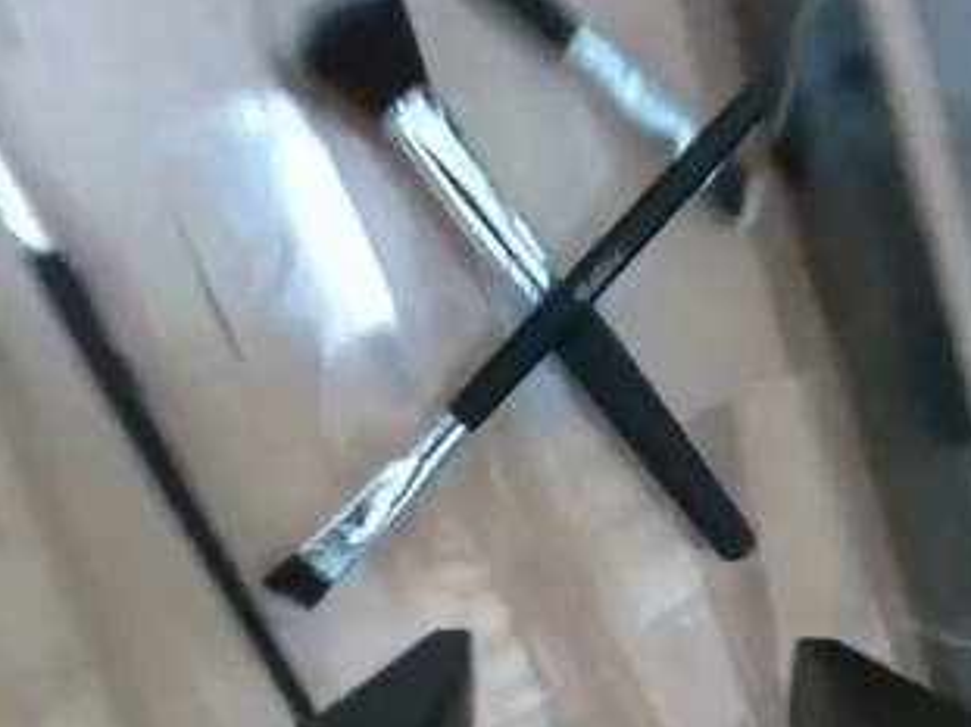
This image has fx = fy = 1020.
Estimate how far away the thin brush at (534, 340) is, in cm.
21.9
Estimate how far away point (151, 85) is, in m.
0.193
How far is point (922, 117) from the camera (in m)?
0.222
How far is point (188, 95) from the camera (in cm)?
19.4
